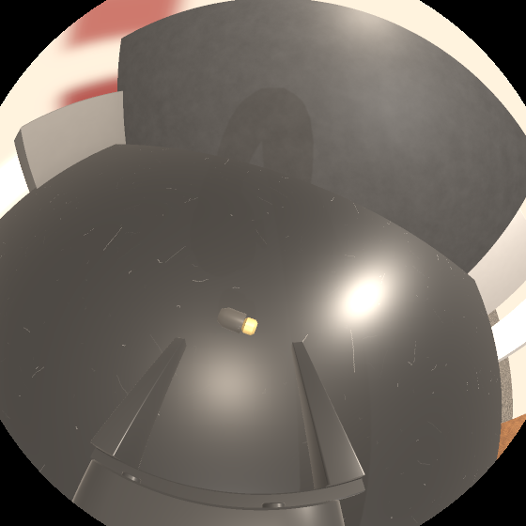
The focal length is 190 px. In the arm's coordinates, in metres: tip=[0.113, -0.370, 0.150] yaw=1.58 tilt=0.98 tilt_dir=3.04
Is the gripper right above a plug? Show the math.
Plug: at (237, 321)
Spot straight below the gripper: (232, 367)
Error right in the picture ≈ 0.001 m
Error up in the picture ≈ 0.044 m
Picture right, in the arm's axes = (cos(yaw), sin(yaw)) = (cos(1.58), sin(1.58)) = (-0.009, 1.000)
Picture up, in the arm's axes = (-sin(yaw), cos(yaw)) = (-1.000, -0.009)
Move = error right × picture right + error up × picture up = 0.001 × (-0.009, 1.000) + 0.044 × (-1.000, -0.009) = (-0.044, 0.001) m
Goal = tip + move = (0.113, -0.370) + (-0.044, 0.001) = (0.069, -0.369) m
Distance to move = √((-0.044)² + 0.001²) = 0.044 m
Lined up (within 0.02 m)? 0.044 ≥ 0.02, so no
